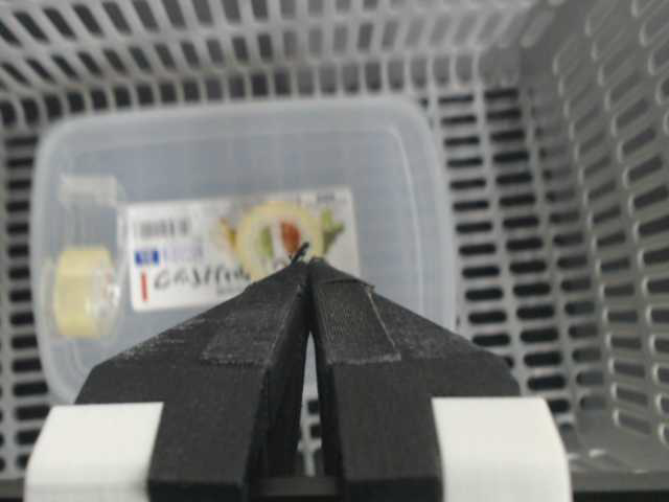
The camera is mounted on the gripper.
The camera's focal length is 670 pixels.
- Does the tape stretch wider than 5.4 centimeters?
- No
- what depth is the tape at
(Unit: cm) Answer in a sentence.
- From where the picture was taken, the tape is about 29.6 centimeters away.
